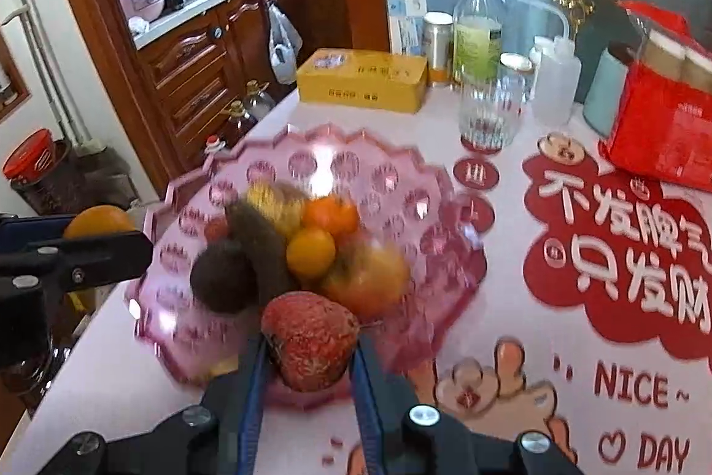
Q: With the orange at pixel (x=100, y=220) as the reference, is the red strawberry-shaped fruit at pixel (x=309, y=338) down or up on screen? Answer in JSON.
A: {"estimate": "down"}
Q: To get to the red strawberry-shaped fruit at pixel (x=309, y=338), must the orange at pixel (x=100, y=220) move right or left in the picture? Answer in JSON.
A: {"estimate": "right"}
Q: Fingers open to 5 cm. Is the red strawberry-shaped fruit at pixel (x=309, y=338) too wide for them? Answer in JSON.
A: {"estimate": false}
